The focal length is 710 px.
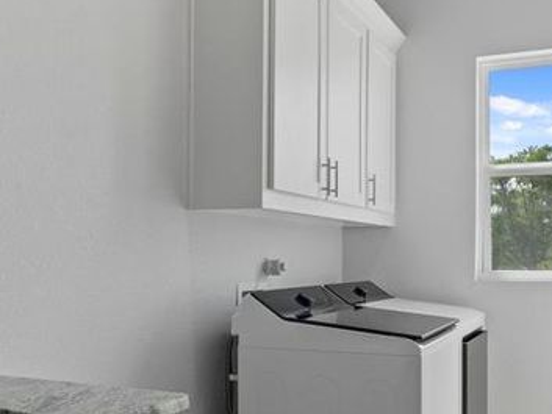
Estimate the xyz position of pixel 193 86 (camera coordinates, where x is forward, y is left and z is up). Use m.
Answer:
(2.51, 0.28, 0.40)

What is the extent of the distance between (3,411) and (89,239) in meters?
0.80

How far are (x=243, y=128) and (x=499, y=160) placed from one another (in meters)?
1.76

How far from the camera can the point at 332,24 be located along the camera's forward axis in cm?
290

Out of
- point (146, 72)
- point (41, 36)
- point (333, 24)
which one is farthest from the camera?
point (333, 24)

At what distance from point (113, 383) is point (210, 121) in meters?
0.92

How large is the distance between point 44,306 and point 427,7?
8.81 feet

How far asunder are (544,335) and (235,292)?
5.40 feet

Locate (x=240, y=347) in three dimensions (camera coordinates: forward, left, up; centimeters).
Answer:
(246, 12, -49)

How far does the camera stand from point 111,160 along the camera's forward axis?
216cm

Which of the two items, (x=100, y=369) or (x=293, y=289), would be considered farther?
(x=293, y=289)

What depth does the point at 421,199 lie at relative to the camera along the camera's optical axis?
3712mm

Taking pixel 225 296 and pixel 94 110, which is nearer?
pixel 94 110

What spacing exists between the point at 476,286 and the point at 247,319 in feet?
5.14

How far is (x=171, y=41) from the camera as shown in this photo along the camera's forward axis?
244cm

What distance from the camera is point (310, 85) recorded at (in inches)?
106

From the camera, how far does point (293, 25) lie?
2568mm

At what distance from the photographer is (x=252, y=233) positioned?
2.87 meters

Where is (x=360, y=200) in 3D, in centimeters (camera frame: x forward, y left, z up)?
(320, -39, 2)

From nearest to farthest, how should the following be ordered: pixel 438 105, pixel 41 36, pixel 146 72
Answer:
pixel 41 36 < pixel 146 72 < pixel 438 105

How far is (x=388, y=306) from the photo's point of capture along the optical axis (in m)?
3.04

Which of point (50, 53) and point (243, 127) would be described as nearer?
point (50, 53)

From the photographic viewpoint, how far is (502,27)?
359cm
